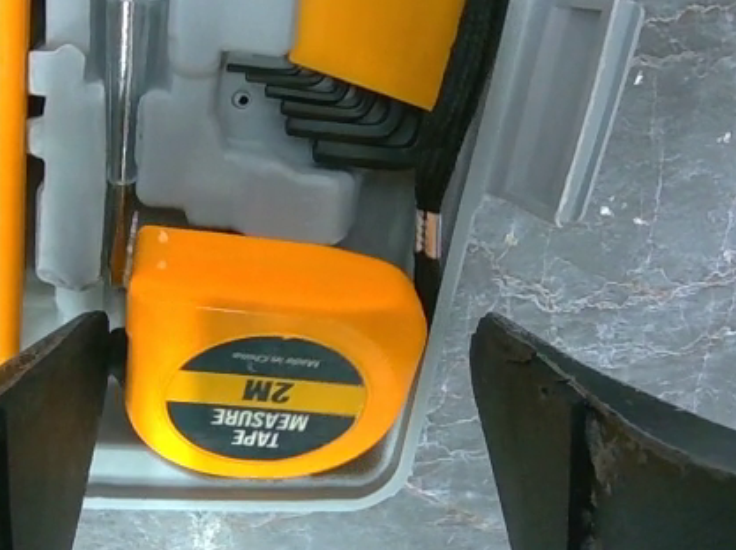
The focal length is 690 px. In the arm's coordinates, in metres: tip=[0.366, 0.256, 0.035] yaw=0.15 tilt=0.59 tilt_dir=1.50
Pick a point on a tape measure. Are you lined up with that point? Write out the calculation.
Tape measure: pixel (276, 351)
Going straight down, the gripper lands at: (288, 330)
Error right in the picture ~ -0.004 m
Error up in the picture ~ 0.004 m
Picture right, in the arm's axes = (cos(yaw), sin(yaw)) = (cos(0.15), sin(0.15)) = (0.989, 0.149)
Picture up, in the arm's axes = (-sin(yaw), cos(yaw)) = (-0.149, 0.989)
Move = error right * picture right + error up * picture up = -0.004 * (0.989, 0.149) + 0.004 * (-0.149, 0.989) = (-0.005, 0.003) m
Target = tip + move = (0.366, 0.256) + (-0.005, 0.003) = (0.361, 0.259) m
Length of the move = sqrt((-0.005)**2 + 0.003**2) = 0.006 m
Lined up (within 0.02 m)? 0.006 < 0.02, so yes
